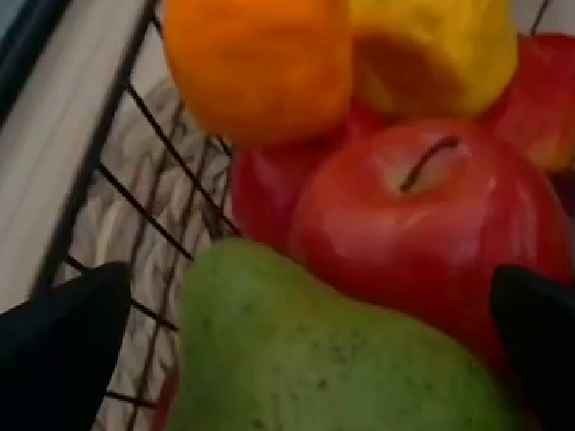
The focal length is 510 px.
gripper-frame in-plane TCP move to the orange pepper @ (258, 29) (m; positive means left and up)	(0.01, 0.05)
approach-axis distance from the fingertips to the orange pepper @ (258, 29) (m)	0.06
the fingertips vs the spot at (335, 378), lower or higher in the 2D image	higher
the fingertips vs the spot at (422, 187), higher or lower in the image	lower
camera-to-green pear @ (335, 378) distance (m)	0.09
